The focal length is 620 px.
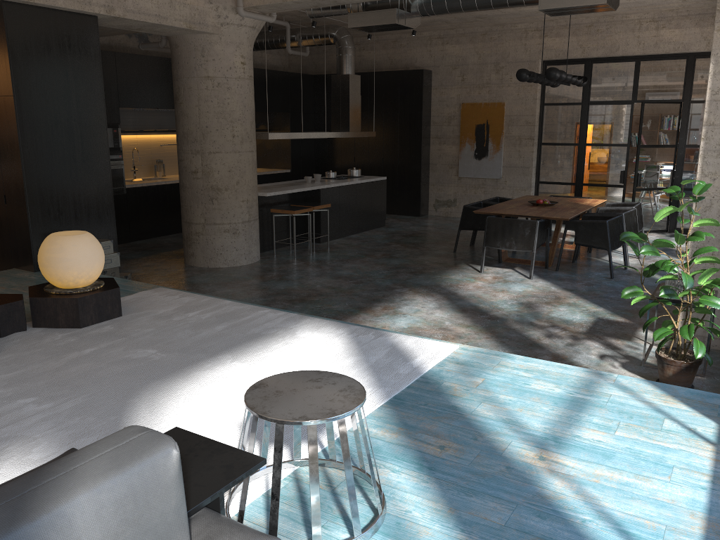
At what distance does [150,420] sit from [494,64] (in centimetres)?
1098

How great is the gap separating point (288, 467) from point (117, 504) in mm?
1360

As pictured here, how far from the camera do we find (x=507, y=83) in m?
12.2

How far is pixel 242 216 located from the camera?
855cm

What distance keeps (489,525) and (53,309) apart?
353 cm

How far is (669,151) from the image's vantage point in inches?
436

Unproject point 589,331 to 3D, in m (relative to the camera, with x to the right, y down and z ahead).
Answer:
(2.17, 0.58, 5.91)

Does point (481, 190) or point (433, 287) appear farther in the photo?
point (481, 190)

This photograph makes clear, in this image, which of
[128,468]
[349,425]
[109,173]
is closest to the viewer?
[128,468]

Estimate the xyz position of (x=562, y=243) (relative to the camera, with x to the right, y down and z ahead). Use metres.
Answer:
(2.68, -0.35, 8.23)

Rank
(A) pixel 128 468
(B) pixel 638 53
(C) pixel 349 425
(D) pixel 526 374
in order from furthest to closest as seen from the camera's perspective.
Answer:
1. (B) pixel 638 53
2. (D) pixel 526 374
3. (C) pixel 349 425
4. (A) pixel 128 468

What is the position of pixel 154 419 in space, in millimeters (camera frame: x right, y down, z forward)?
(-1033, 750, 3131)

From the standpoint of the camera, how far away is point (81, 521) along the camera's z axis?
4.30ft

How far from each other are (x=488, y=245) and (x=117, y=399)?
227 inches

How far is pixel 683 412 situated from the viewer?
3.23 m

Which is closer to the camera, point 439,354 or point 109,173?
point 439,354

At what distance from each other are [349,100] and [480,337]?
21.4 feet

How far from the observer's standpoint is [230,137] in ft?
27.1

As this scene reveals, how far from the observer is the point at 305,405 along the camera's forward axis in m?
2.21

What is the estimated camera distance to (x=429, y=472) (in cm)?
267

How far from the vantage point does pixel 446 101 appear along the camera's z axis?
12.9 meters

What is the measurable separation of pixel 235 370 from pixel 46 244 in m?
1.90

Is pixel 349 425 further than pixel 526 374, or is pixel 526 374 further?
pixel 526 374
